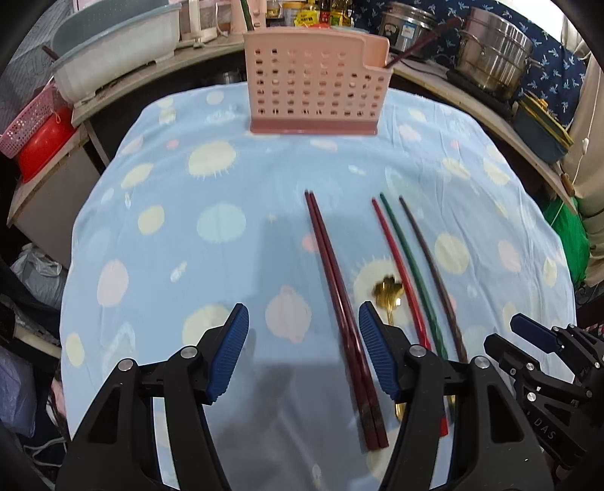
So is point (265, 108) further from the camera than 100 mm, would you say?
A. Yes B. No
A. Yes
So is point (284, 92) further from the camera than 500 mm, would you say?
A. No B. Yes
A. No
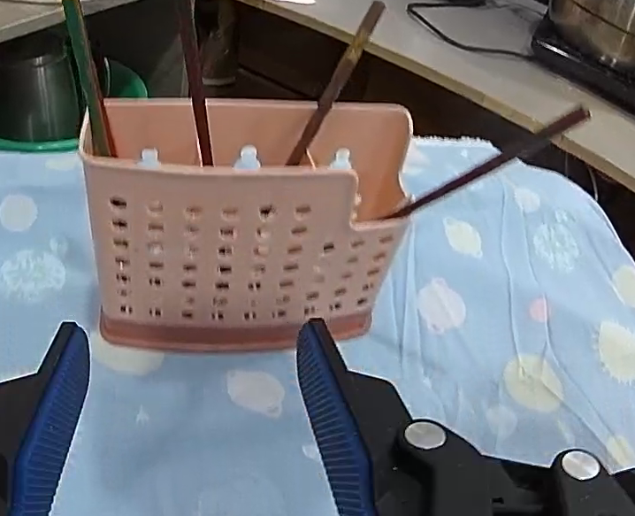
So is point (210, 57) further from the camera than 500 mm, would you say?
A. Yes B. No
A. Yes
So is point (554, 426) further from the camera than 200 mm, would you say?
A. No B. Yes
B. Yes
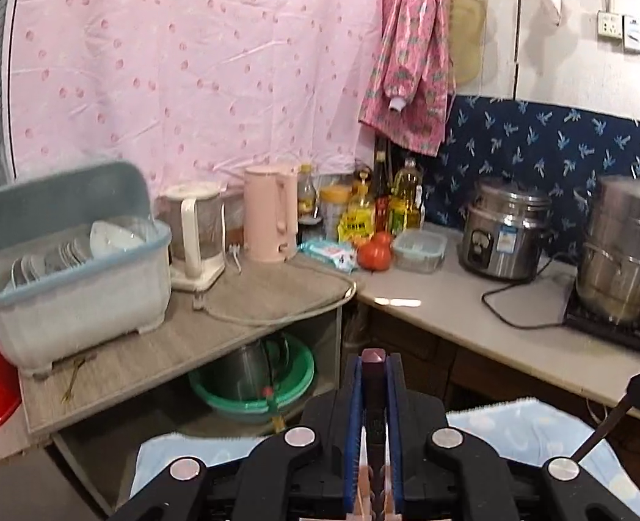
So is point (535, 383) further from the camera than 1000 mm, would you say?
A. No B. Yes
A. No
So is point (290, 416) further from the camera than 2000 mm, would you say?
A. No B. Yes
A. No
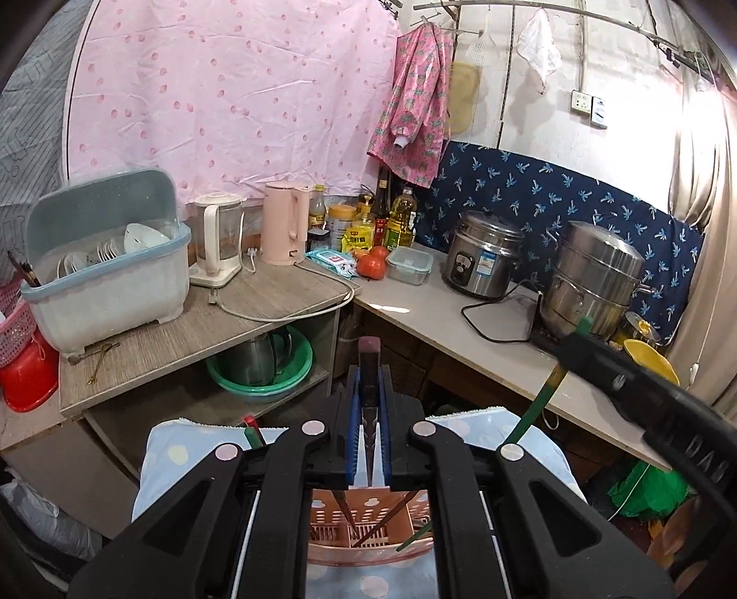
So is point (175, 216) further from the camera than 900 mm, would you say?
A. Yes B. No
B. No
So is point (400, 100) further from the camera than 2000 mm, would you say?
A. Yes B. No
B. No
